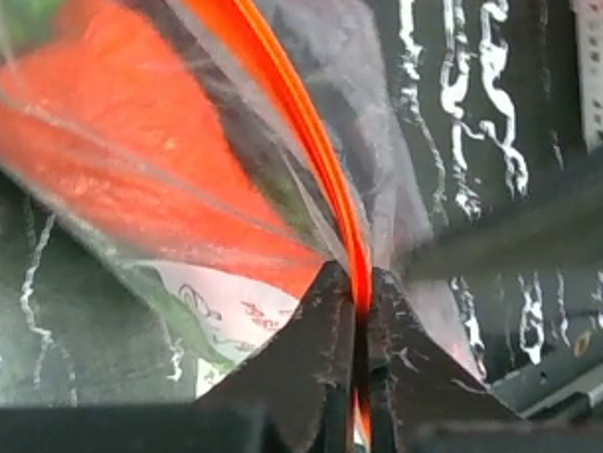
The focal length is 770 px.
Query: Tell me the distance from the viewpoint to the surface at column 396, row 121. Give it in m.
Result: 0.41 metres.
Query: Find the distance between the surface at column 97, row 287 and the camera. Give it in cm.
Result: 31 centimetres.
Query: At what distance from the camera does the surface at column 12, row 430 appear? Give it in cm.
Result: 4 centimetres.
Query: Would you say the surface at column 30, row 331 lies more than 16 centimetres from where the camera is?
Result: Yes.
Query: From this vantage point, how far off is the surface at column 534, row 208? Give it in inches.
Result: 7 inches.
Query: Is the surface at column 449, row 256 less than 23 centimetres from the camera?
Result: Yes.
